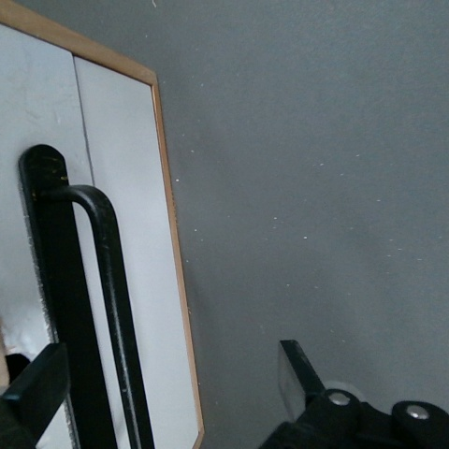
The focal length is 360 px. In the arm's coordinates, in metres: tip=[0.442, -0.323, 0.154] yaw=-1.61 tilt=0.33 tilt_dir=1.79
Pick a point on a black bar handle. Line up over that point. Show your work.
Black bar handle: at (108, 299)
Going straight down, the gripper lands at: (245, 267)
Offset right in the picture ≈ -0.030 m
Offset up in the picture ≈ 0.030 m (measured parallel to the ground, though from here the point appears below the landing spot)
Picture right, in the arm's axes = (cos(yaw), sin(yaw)) = (cos(-1.61), sin(-1.61)) = (-0.039, -0.999)
Picture up, in the arm's axes = (-sin(yaw), cos(yaw)) = (0.999, -0.039)
Move = offset right × picture right + offset up × picture up = -0.030 × (-0.039, -0.999) + 0.030 × (0.999, -0.039) = (0.031, 0.029) m
New position = tip + move = (0.442, -0.323) + (0.031, 0.029) = (0.473, -0.294) m
Distance to move = √(0.031² + 0.029²) = 0.042 m
Lined up before moving (within 0.02 m)? 0.042 ≥ 0.02, so no
